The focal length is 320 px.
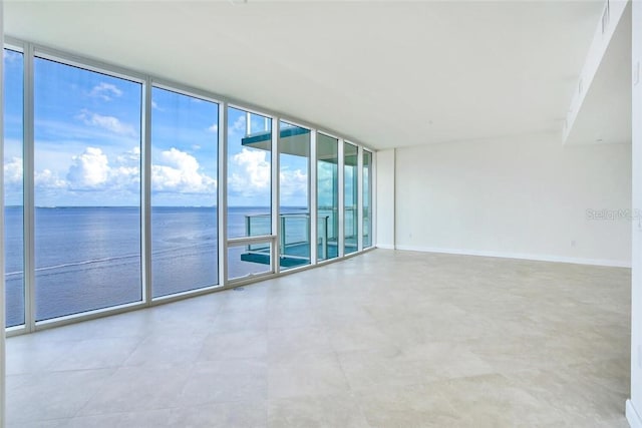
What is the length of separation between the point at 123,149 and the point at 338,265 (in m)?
4.53

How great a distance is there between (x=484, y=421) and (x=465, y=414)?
0.10 metres

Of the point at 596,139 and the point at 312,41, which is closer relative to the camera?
the point at 312,41

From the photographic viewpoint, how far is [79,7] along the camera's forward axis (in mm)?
2654

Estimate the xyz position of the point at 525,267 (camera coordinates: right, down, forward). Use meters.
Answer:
(4.16, 1.08, 6.57)

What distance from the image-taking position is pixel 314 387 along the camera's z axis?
7.53ft

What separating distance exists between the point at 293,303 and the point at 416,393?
7.51 ft

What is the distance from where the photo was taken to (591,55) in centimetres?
329

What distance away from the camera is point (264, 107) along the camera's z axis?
541 cm

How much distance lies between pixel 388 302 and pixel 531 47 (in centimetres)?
329

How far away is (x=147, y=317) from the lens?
147 inches

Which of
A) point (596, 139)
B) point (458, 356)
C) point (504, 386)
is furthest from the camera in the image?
point (596, 139)

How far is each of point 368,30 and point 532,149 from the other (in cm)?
625

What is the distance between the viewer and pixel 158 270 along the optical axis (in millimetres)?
4914

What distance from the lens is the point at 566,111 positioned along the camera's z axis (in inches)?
221

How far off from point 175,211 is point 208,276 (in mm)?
1191

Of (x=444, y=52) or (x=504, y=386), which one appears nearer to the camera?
(x=504, y=386)

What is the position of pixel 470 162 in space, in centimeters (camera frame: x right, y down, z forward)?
(376, -128, 808)

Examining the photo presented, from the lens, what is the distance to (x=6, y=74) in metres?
3.21

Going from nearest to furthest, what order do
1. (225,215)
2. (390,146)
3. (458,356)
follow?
(458,356), (225,215), (390,146)

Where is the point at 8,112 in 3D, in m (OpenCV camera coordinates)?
(-3.06, -0.99, 3.16)

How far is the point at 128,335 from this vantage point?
321 centimetres

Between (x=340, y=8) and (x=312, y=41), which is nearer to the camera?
(x=340, y=8)
